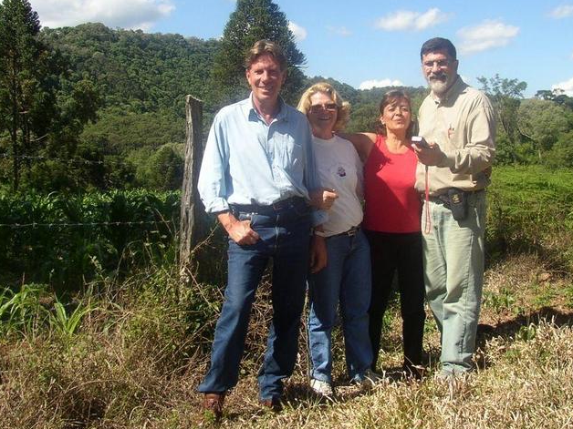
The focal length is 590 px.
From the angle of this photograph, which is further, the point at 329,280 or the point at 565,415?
the point at 329,280

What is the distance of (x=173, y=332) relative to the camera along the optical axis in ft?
11.6

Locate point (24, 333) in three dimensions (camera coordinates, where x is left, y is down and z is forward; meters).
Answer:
(1.54, 0.70, 3.48)

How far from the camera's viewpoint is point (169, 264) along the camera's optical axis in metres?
4.08

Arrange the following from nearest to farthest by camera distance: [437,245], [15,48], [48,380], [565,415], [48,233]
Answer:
[565,415]
[48,380]
[437,245]
[48,233]
[15,48]

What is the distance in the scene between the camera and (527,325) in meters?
4.49

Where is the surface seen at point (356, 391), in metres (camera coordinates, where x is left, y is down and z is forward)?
(-0.40, 1.02, 3.40)

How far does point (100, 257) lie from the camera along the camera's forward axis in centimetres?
606

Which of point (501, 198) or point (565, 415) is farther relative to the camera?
point (501, 198)

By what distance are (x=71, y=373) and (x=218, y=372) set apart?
76 cm

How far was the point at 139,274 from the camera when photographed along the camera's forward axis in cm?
392

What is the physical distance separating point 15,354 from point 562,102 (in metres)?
64.2

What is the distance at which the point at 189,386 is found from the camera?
3333mm

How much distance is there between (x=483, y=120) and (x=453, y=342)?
1306 millimetres

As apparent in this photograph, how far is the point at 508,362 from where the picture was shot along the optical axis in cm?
333

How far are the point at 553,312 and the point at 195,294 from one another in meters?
3.09

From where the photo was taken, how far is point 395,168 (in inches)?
140

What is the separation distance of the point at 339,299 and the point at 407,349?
611 mm

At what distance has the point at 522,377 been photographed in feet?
9.48

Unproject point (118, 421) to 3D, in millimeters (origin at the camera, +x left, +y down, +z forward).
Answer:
(849, 1044, 2979)

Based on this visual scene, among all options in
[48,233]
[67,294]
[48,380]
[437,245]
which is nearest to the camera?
[48,380]

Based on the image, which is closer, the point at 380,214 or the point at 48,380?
the point at 48,380

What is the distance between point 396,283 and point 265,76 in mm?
3360
